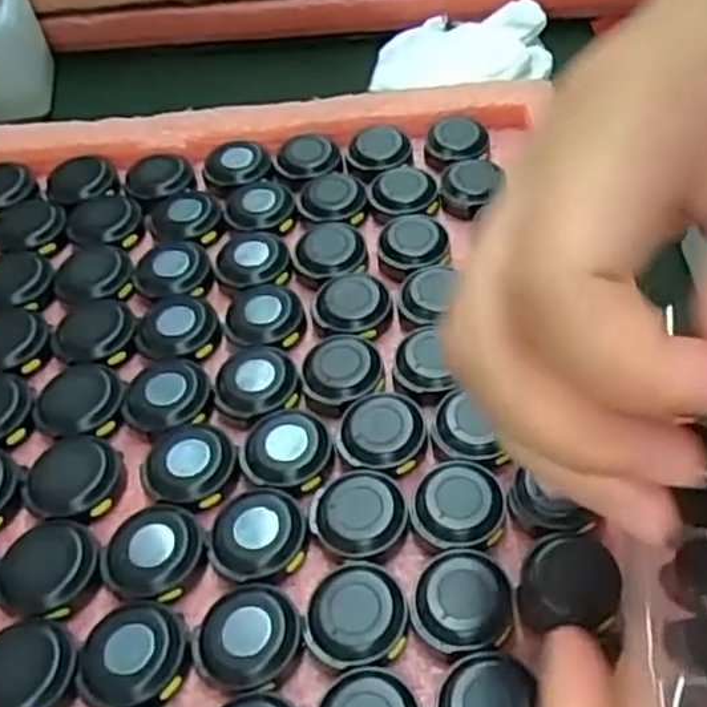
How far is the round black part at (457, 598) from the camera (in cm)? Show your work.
Opposite edges: (454, 550), (454, 660)
Actual size ≈ 3.3 cm
Size in the image = 660 - 550 = 110 px
Focal length ≈ 820 px
Distance from the camera = focal length · actual size / size in the image = 820 · 3.3 / 110 = 24.6 cm
